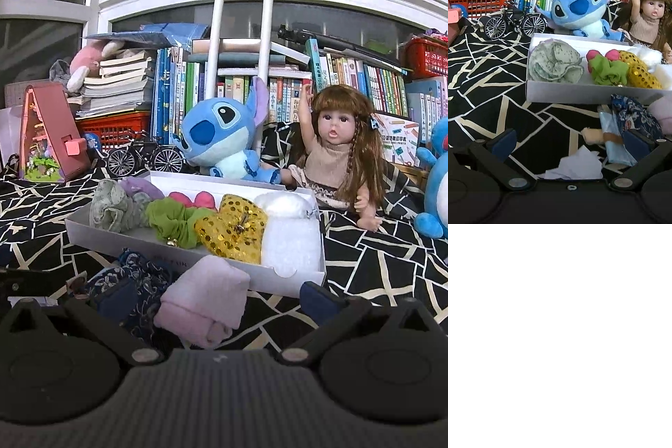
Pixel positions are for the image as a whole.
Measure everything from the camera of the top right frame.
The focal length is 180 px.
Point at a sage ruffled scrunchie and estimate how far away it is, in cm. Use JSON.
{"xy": [555, 65], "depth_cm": 26.2}
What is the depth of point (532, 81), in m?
0.23
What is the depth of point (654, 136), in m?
0.17
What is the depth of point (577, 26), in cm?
44.1
